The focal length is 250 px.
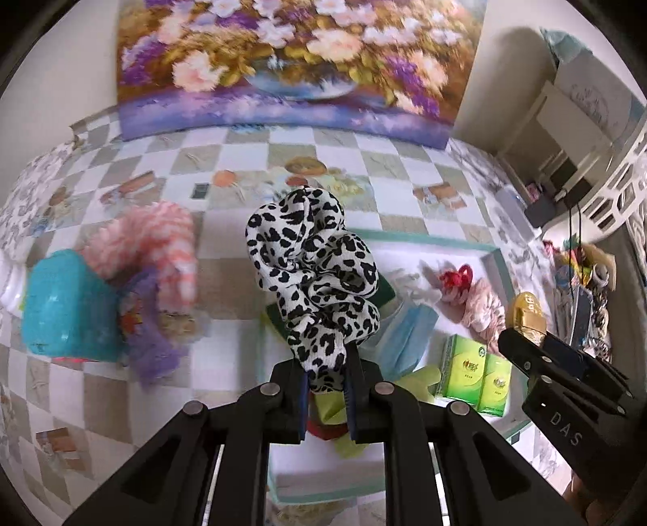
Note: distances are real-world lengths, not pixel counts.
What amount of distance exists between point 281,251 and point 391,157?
318 mm

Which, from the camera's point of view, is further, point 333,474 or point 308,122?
point 308,122

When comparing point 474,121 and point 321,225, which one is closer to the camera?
point 321,225

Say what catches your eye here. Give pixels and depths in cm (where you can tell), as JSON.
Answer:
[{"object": "leopard scrunchie", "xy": [316, 275], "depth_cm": 11.3}, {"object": "checkered tablecloth", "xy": [227, 283], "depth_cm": 21.7}, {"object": "red clip", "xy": [457, 279], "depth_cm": 22.7}, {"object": "flower painting", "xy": [291, 61]}, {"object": "blue mask", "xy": [404, 336], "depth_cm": 19.3}, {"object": "teal sponge", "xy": [69, 304]}]

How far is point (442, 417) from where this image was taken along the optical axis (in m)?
0.066

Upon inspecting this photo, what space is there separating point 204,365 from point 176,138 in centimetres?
33.4

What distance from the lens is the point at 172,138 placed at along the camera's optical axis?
28.9 cm

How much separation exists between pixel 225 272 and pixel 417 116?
1.272 ft

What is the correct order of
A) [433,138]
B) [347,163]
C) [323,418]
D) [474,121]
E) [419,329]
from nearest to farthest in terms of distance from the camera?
[323,418]
[419,329]
[347,163]
[433,138]
[474,121]

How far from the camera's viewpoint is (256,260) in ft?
0.340

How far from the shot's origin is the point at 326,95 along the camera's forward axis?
0.988ft

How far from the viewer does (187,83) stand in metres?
0.243

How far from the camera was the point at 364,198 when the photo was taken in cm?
29.0

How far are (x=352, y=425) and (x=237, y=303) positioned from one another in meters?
0.168

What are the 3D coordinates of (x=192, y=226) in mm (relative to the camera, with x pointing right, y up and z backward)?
(-128, 50, -216)

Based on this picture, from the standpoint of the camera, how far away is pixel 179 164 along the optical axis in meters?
0.268

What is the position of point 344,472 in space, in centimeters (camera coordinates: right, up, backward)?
(1.9, -16.5, -16.2)

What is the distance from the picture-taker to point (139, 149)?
0.273 meters
